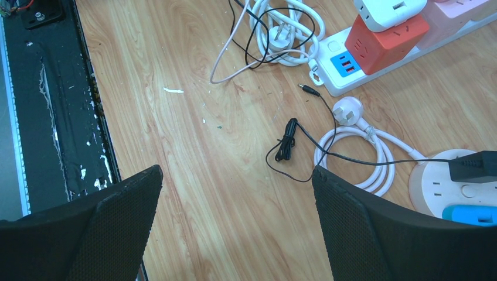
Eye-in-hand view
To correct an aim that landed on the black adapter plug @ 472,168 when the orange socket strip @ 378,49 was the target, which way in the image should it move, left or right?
Left.

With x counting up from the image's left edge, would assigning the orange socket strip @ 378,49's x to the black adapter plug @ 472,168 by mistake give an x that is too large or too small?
Too small.

